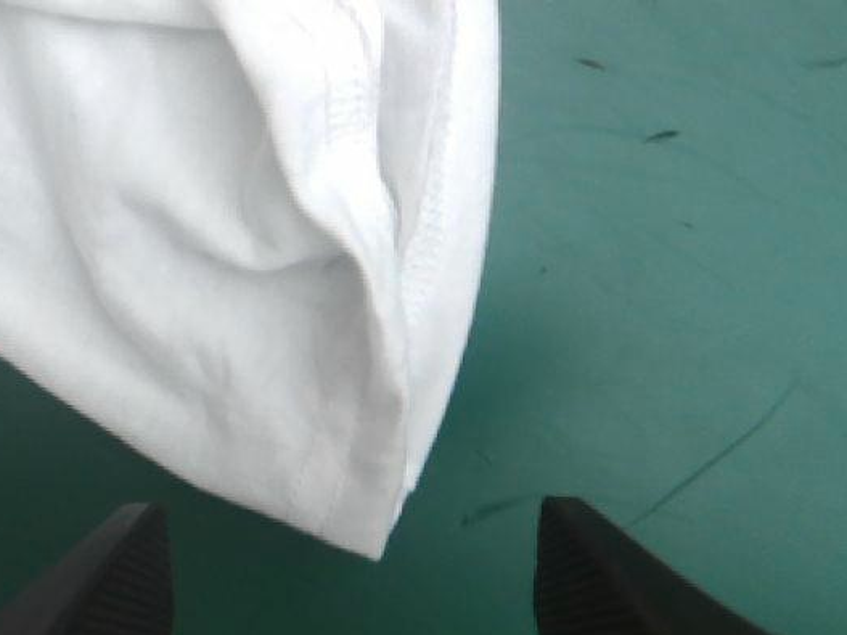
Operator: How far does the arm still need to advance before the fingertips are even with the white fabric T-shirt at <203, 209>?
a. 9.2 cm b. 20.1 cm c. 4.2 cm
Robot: c
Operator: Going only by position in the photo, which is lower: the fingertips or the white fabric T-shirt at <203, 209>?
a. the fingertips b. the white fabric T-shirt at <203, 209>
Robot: a
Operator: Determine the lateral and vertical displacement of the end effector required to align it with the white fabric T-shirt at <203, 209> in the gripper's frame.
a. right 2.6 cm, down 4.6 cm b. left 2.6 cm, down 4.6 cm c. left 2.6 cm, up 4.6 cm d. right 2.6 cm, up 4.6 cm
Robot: c
